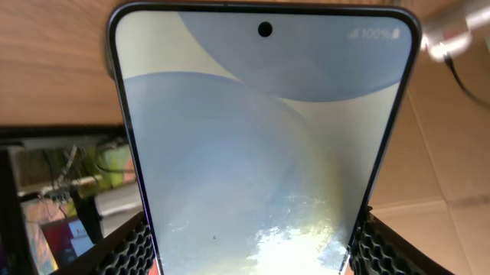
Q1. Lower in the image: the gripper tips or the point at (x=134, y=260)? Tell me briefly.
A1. In the image, the point at (x=134, y=260) appears lower than the gripper tips.

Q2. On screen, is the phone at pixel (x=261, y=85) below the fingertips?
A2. No.

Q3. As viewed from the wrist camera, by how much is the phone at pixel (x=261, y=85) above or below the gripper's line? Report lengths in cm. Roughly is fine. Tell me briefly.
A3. 6 cm up relative to the gripper axis.

